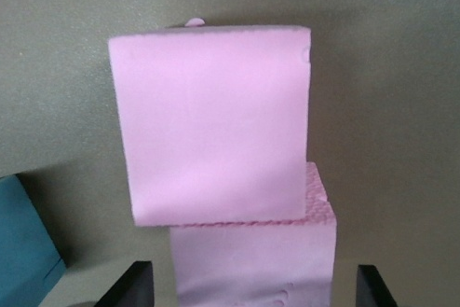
**Question:** If tape were laid horizontally from the left edge of the picture, which would it reach only using more tape, the pink block at (213, 97) or the light blue block at (20, 265)?
**Answer:** the pink block

**Question:** Someone named the side of the pink block at (213, 97) that the light blue block at (20, 265) is on and got it right. Which side did they name, right or left?
**Answer:** left

**Question:** If an ultrasonic sensor beside the lens pinged both, which echo would return first: the light blue block at (20, 265) or the pink block at (213, 97)?
**Answer:** the pink block

**Question:** Judging sizes from this photo as if everything were the same distance away, would you overestimate or underestimate the size of the pink block at (213, 97) relative to the light blue block at (20, 265)?
**Answer:** overestimate

